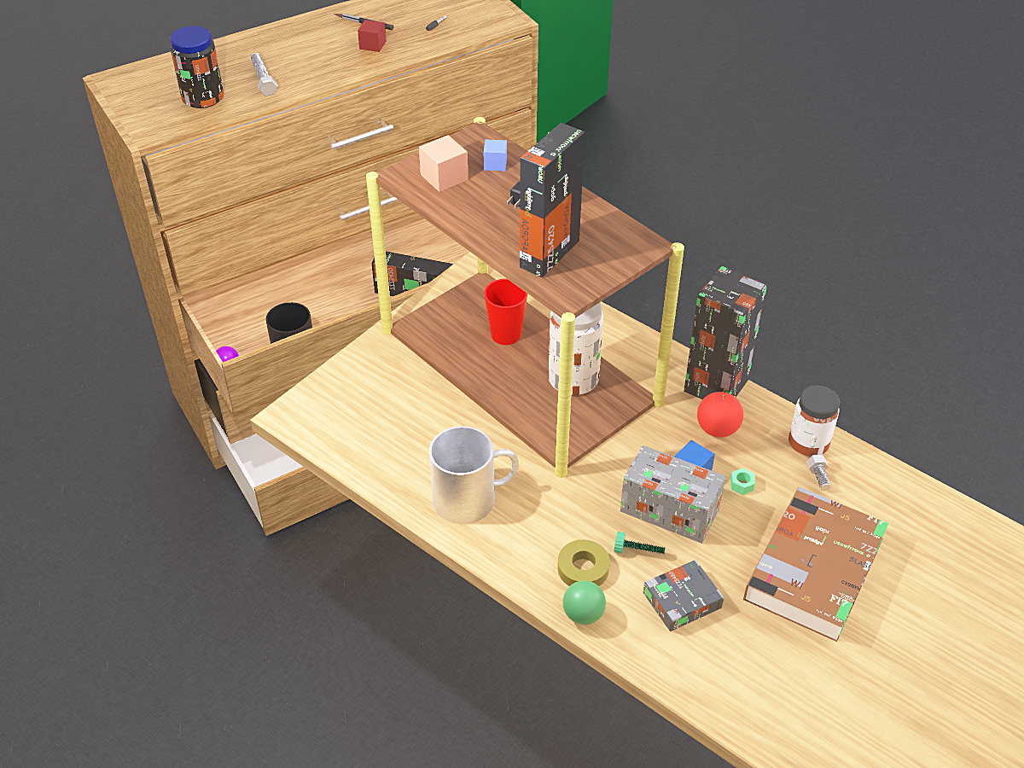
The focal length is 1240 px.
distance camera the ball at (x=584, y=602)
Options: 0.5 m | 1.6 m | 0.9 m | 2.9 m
1.6 m

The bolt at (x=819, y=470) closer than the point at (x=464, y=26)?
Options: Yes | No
Yes

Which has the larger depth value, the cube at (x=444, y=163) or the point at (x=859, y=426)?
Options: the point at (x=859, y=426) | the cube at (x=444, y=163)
the point at (x=859, y=426)

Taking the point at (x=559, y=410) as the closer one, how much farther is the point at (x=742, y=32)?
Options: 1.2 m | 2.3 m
2.3 m

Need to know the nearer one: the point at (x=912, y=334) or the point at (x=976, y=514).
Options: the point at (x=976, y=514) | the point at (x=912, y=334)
the point at (x=976, y=514)

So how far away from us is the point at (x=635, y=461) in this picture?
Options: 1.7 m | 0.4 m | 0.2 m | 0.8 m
1.7 m

